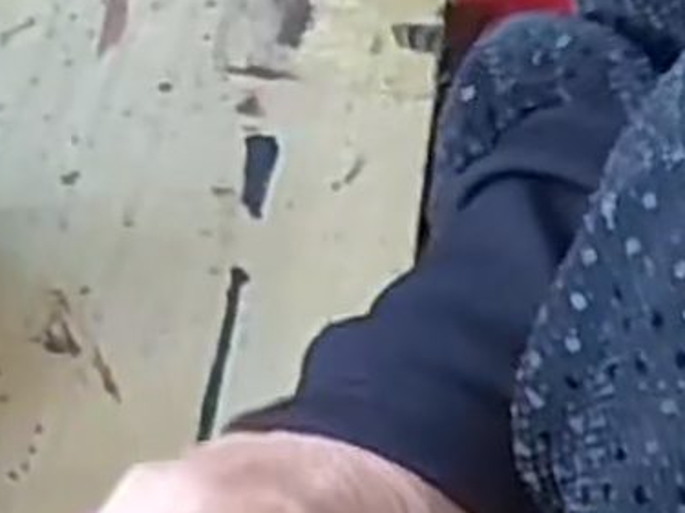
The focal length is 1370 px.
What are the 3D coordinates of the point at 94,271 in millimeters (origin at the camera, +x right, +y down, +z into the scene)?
(-80, 5, 442)

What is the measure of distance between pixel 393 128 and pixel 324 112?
0.026 meters

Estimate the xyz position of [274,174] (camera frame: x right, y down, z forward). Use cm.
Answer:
(-2.3, -2.8, 47.7)

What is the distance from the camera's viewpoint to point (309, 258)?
0.455 m

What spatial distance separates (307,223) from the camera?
46.5 centimetres

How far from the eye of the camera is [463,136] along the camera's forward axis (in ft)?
1.056

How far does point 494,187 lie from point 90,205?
0.660 ft

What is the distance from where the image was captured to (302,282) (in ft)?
1.468

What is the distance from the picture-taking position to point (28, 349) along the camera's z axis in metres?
0.422

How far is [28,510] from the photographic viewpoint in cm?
38.7

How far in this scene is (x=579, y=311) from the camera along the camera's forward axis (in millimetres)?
207

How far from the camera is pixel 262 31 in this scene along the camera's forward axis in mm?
523

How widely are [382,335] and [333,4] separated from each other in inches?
11.22

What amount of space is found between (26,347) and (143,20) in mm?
162

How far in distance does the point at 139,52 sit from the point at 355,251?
121 millimetres

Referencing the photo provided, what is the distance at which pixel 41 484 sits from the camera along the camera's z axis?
0.392 meters

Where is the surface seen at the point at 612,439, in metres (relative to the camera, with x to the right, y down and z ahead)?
(0.036, 0.025, 0.201)

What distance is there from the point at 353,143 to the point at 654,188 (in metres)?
0.294
